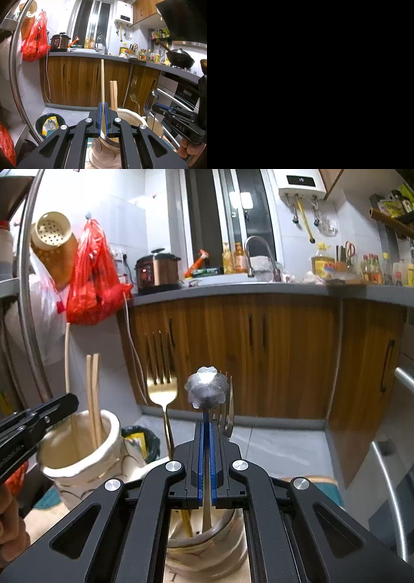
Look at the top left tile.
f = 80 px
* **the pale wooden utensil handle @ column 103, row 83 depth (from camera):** 14 centimeters
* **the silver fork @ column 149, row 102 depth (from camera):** 17 centimeters
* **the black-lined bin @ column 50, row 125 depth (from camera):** 52 centimeters
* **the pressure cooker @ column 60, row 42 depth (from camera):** 84 centimeters
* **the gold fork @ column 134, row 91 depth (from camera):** 92 centimeters
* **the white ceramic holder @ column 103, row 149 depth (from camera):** 9 centimeters
